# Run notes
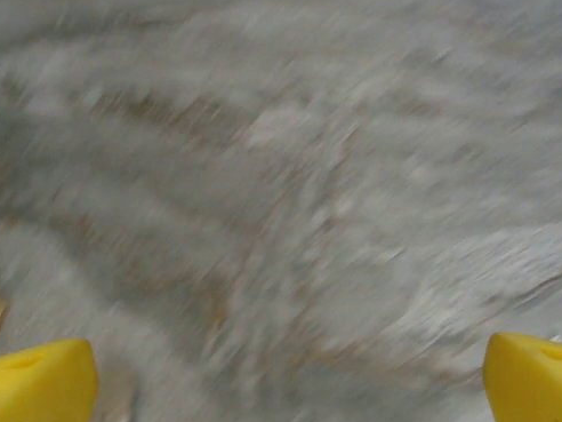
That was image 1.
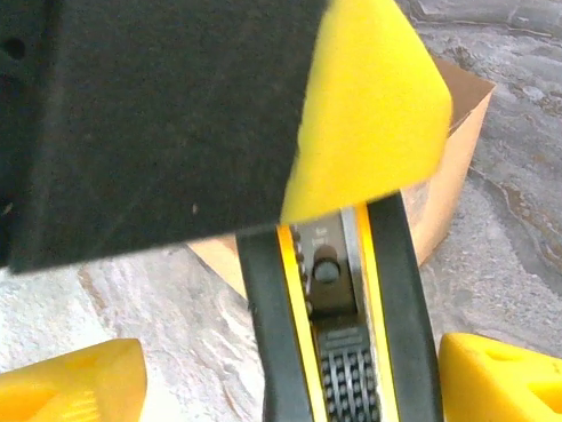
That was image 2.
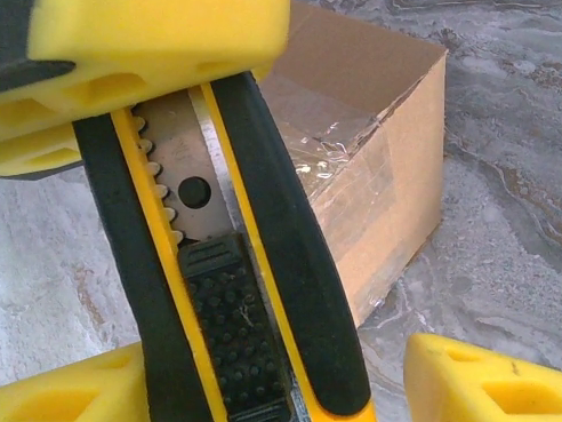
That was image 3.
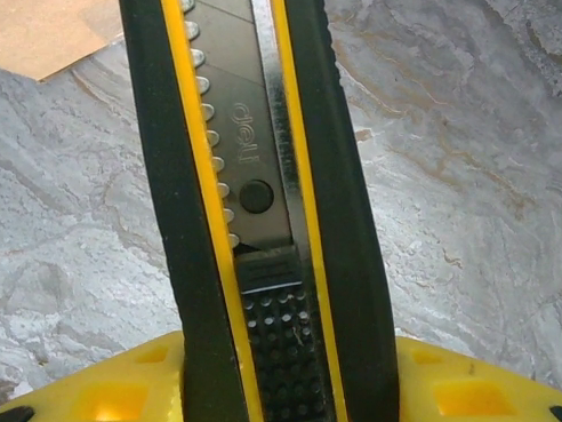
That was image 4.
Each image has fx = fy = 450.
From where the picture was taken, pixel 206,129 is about 3 in away.
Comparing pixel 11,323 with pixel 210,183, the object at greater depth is pixel 11,323.
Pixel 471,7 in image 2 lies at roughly 17 in from the camera.
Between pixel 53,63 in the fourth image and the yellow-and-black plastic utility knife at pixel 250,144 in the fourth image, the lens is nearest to the yellow-and-black plastic utility knife at pixel 250,144 in the fourth image.
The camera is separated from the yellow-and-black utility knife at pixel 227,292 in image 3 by 3 in.
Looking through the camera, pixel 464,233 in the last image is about 10 in away.
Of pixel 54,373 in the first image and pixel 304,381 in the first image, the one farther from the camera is pixel 304,381 in the first image.
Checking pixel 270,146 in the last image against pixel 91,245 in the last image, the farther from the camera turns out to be pixel 91,245 in the last image.
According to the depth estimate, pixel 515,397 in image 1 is 3 in from the camera.
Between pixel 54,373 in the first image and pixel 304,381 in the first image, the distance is 7 in.
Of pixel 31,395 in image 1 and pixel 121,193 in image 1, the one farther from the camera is pixel 121,193 in image 1.
